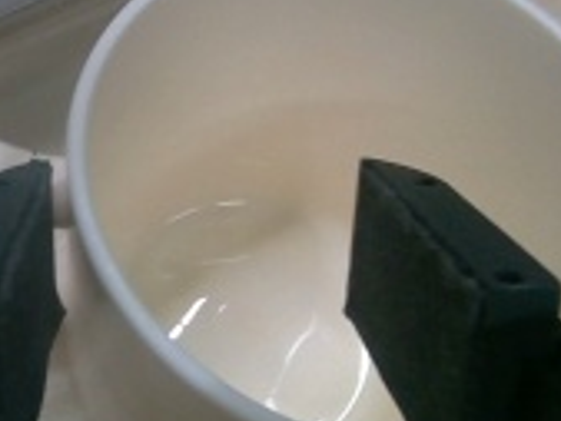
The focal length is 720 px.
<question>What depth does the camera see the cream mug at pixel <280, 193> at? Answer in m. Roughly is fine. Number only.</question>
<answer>0.19</answer>
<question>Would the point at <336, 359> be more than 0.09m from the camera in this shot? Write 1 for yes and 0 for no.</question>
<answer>1</answer>
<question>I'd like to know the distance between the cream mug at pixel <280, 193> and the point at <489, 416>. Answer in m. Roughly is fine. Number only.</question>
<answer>0.11</answer>
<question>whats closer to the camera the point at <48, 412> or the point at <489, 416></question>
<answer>point at <489, 416></answer>
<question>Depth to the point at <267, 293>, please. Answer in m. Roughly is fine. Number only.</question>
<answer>0.19</answer>
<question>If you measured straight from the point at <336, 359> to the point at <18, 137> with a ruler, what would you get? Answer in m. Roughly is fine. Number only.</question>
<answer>0.10</answer>
